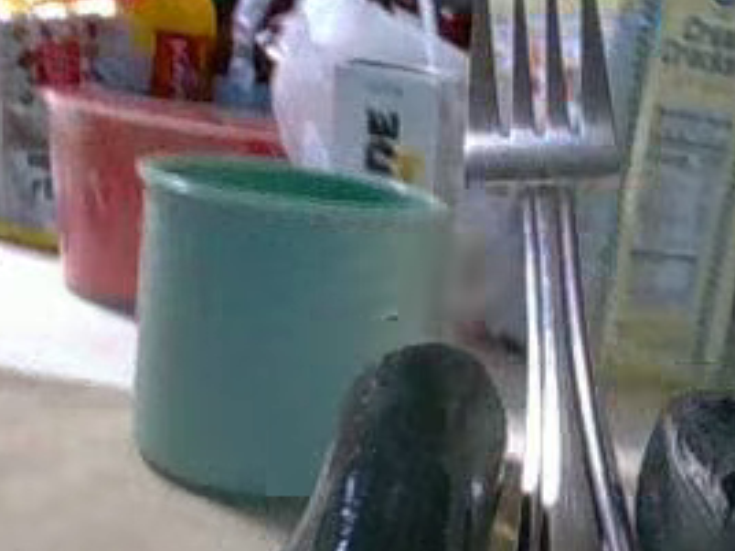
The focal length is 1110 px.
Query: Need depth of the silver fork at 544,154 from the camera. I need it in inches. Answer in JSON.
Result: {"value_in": 6.4}
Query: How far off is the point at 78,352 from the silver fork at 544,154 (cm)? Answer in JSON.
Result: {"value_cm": 25.0}
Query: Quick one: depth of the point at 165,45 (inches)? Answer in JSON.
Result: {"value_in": 21.0}
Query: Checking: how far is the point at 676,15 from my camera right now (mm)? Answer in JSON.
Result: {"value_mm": 395}
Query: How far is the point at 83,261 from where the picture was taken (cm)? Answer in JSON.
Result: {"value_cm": 45.7}
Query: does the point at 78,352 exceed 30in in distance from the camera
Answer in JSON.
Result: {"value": false}
